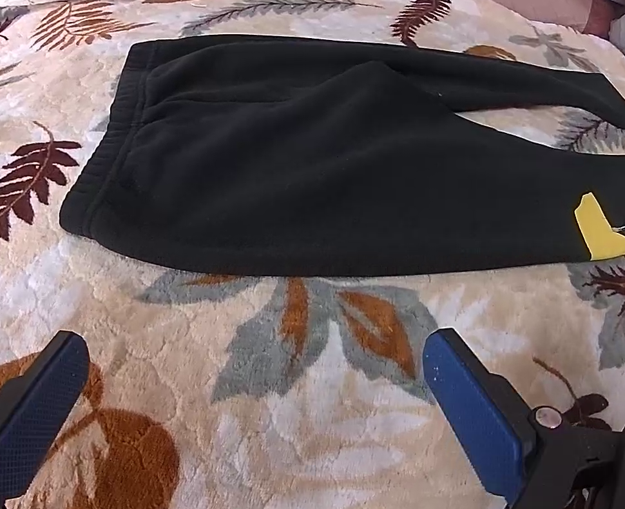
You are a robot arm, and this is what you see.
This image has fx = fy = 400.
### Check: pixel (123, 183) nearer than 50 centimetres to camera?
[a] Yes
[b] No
a

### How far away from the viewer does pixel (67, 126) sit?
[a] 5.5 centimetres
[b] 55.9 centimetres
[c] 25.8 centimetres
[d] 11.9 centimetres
c

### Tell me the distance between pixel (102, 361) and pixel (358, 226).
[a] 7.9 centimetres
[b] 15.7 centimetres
b

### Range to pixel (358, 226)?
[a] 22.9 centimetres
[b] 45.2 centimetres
a

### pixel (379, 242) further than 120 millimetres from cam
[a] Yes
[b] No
a

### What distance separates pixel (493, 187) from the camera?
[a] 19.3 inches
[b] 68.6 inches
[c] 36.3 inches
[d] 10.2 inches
d

